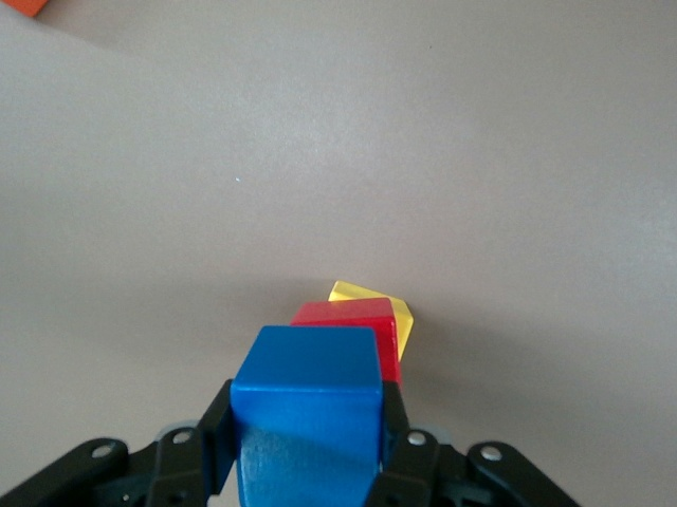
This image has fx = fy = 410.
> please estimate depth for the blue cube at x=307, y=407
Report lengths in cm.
Roughly 13.4 centimeters.
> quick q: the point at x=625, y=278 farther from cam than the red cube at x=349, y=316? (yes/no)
Yes.
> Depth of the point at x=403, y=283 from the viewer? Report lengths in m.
Roughly 0.279 meters.
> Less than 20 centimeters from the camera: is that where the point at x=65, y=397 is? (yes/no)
No.
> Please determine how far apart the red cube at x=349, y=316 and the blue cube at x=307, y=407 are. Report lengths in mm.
Roughly 70 millimeters.
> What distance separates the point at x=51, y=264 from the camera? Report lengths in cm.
Roughly 29.2 centimeters.
